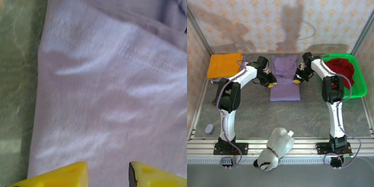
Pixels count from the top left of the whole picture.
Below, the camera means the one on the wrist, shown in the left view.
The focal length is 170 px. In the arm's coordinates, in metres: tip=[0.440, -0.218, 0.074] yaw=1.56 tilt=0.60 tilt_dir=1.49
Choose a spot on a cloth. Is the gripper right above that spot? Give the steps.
Cloth: at (117, 101)
Spot straight below the gripper: (75, 133)
Error right in the image ≈ 0.038 m
Error up in the image ≈ 0.013 m
Image right, in the arm's axes = (cos(yaw), sin(yaw)) = (cos(1.56), sin(1.56)) = (0.011, 1.000)
Image up, in the arm's axes = (-sin(yaw), cos(yaw)) = (-1.000, 0.011)
Move = error right × image right + error up × image up = 0.038 × (0.011, 1.000) + 0.013 × (-1.000, 0.011) = (-0.013, 0.038) m
New position = tip + move = (0.440, -0.218) + (-0.013, 0.038) = (0.427, -0.180) m
Distance to move = √((-0.013)² + 0.038²) = 0.040 m
Lined up (within 0.02 m)? 0.040 ≥ 0.02, so no
